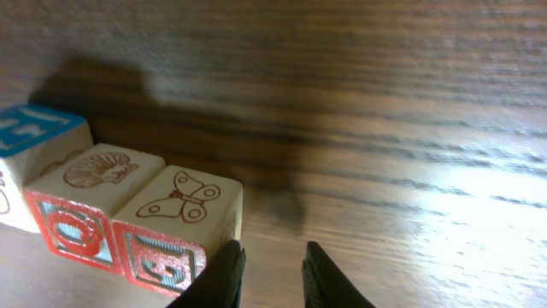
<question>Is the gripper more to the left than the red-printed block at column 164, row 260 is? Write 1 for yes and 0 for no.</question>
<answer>0</answer>
